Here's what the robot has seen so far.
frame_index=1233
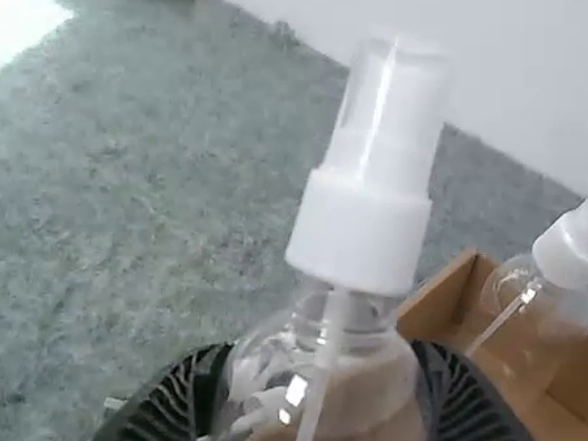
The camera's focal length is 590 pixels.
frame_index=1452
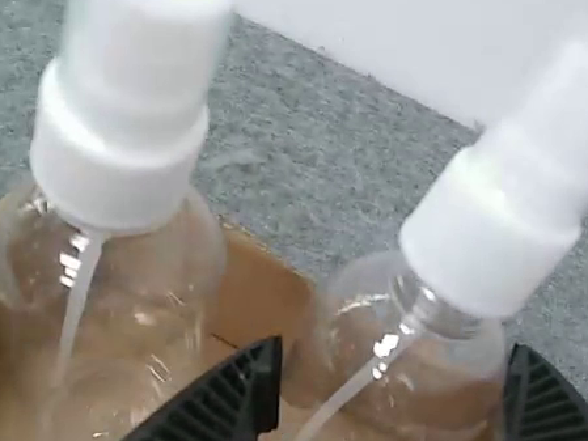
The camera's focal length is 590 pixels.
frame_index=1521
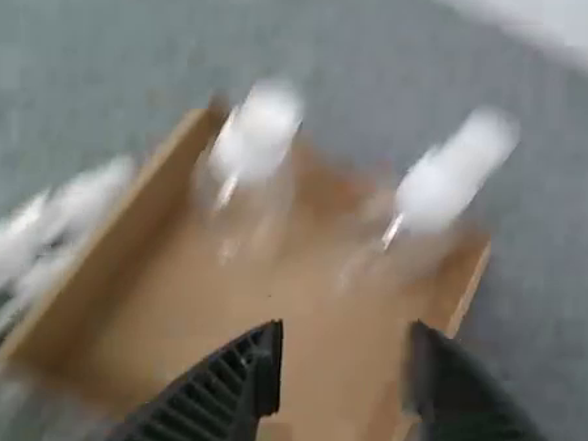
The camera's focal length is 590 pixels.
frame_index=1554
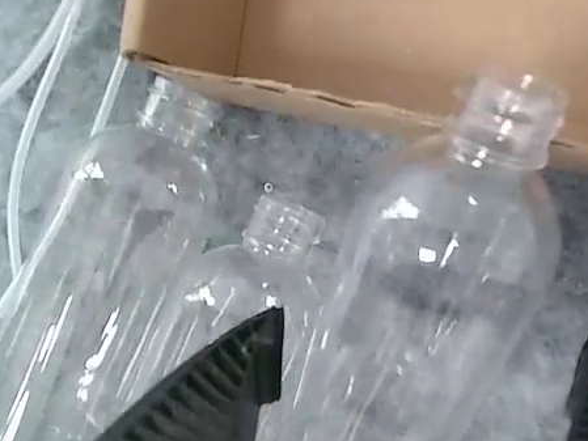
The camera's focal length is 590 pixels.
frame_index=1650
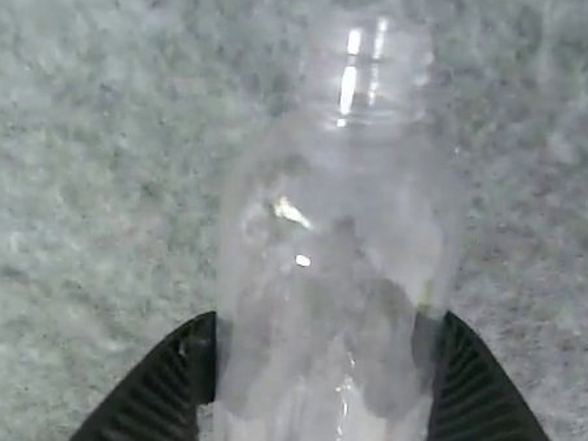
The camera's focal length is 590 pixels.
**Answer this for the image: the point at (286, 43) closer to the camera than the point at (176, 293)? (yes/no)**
Yes.

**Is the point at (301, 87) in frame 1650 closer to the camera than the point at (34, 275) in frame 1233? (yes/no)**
Yes.

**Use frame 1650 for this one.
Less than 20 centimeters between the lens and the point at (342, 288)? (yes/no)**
Yes.

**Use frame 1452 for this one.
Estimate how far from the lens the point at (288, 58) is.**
32.7 centimeters.

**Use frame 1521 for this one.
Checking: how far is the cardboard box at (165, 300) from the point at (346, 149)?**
13.4 centimeters.

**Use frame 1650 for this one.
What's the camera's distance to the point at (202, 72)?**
12.7 centimeters.

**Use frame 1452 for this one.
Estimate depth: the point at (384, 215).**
27.0 centimeters.

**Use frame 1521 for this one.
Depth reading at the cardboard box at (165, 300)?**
31.5 centimeters.

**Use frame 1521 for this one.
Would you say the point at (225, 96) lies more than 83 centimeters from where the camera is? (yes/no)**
No.

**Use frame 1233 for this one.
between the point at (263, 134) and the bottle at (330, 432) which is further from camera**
The point at (263, 134).

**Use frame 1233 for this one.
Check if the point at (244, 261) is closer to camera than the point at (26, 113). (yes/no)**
Yes.

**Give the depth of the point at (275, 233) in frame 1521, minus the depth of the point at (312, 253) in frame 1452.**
8.4 centimeters.

